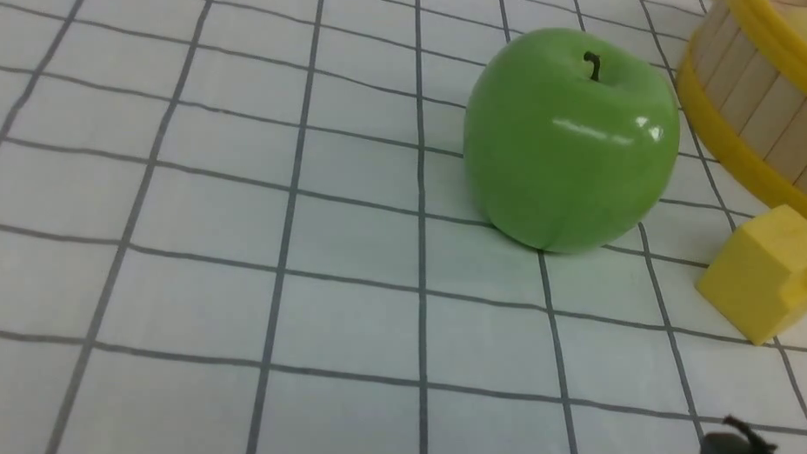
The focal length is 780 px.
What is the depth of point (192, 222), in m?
0.264
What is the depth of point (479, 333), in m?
0.267
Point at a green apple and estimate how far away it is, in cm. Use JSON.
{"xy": [571, 111], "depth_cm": 26.2}
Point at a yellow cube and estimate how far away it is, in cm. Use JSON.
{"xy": [776, 268], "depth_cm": 28.7}
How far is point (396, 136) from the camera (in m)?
0.328
